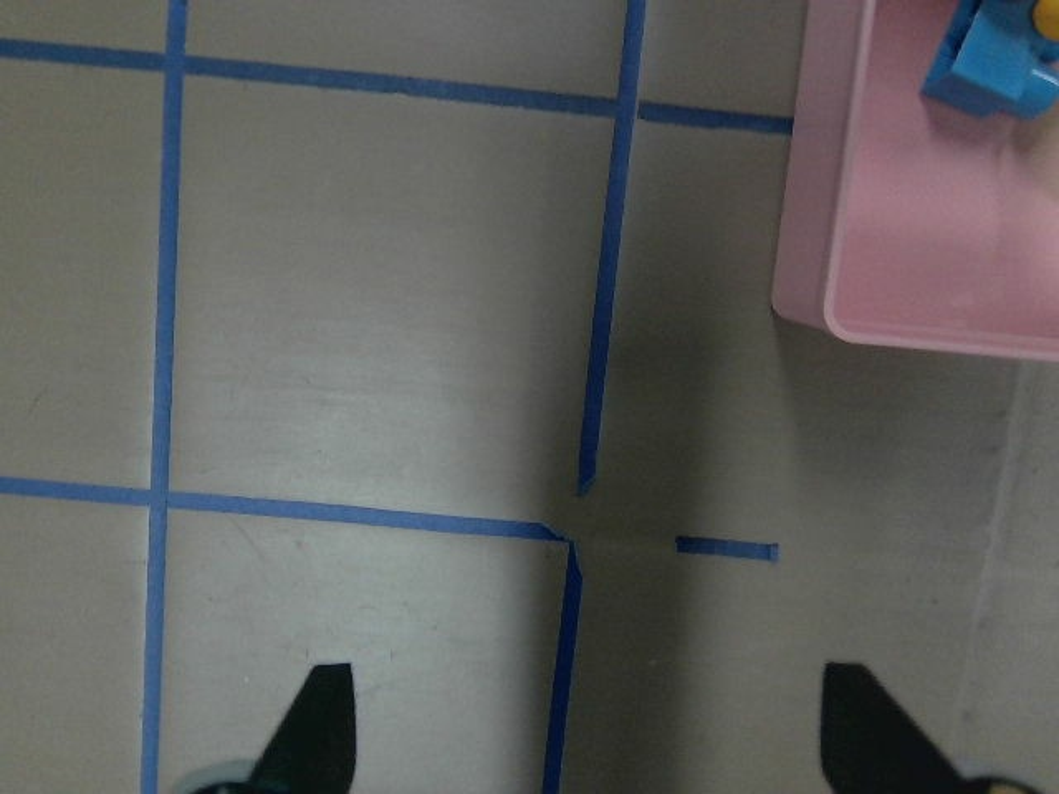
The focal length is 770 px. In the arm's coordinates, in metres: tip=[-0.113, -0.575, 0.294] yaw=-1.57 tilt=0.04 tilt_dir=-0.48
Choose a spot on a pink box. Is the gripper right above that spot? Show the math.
Pink box: at (920, 230)
Spot straight below the gripper: (550, 456)
Offset right in the image: about 0.217 m
Offset up in the image: about 0.127 m
Image right, in the arm's axes = (cos(yaw), sin(yaw)) = (cos(-1.57), sin(-1.57)) = (0.001, -1.000)
Image up, in the arm's axes = (-sin(yaw), cos(yaw)) = (1.000, 0.001)
Move = offset right * image right + offset up * image up = 0.217 * (0.001, -1.000) + 0.127 * (1.000, 0.001) = (0.127, -0.217) m
New position = tip + move = (-0.113, -0.575) + (0.127, -0.217) = (0.014, -0.792) m
Distance to move = sqrt(0.127^2 + (-0.217)^2) = 0.251 m
Lined up (within 0.02 m)? 0.251 >= 0.02, so no
